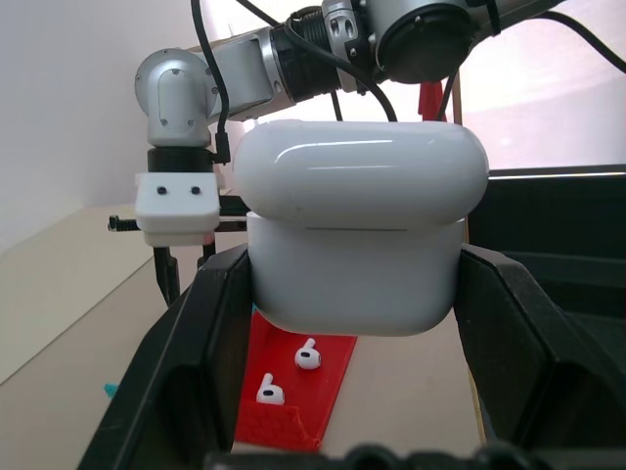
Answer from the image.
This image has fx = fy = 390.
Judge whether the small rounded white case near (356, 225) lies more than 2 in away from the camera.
yes
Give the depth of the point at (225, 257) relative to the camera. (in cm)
Depth: 9.3 cm.
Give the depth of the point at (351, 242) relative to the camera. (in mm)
I'd estimate 84 mm.
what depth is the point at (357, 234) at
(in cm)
8.3 cm or so.
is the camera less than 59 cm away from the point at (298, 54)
yes
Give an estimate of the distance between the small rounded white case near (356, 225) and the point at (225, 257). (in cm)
About 3.4 cm apart.
